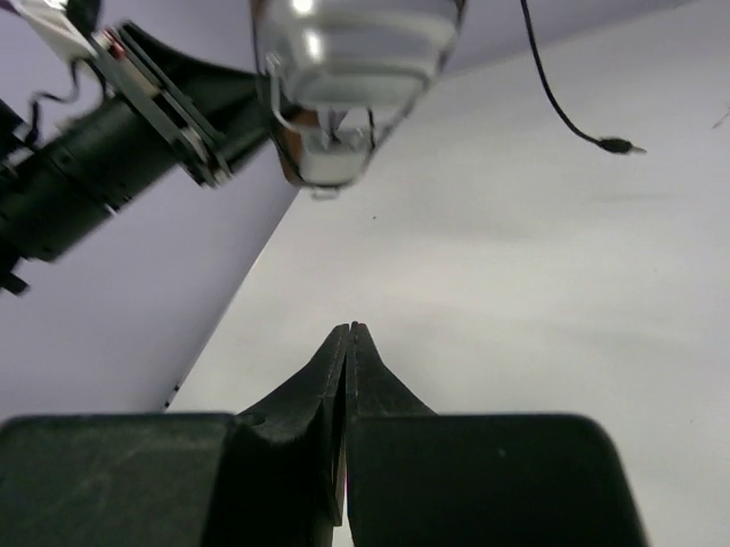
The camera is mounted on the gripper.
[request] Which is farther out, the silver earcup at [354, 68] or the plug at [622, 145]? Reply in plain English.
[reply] I'd go with the plug.
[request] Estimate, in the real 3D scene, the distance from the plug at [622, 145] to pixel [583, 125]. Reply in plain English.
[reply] That's roughly 6.2 cm.
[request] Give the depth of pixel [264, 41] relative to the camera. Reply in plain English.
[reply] Maybe 15.5 cm.
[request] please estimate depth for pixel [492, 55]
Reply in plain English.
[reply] Roughly 68.4 cm.
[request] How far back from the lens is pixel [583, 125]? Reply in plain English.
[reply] It's about 48.7 cm away.
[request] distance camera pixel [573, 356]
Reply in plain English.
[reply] Its depth is about 35.4 cm.
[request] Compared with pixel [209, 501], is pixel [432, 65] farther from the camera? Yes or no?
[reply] yes
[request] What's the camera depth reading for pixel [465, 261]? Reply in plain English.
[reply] That's 48.6 cm.
